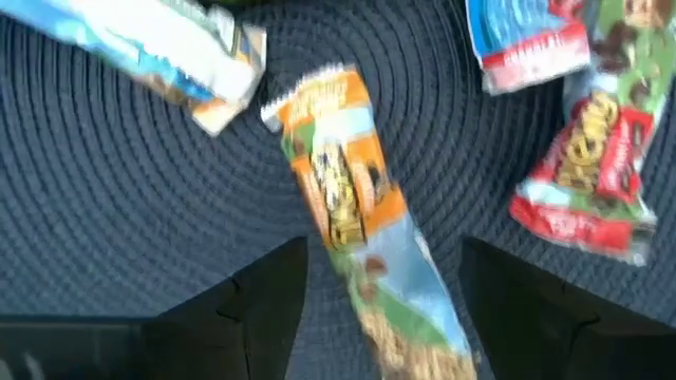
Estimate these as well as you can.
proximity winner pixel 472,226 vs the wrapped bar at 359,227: the wrapped bar at 359,227
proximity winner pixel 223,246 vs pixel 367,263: pixel 367,263
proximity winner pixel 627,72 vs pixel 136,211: pixel 627,72
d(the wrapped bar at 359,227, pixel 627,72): 9.5cm
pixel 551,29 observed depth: 10.6cm
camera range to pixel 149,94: 12.1cm
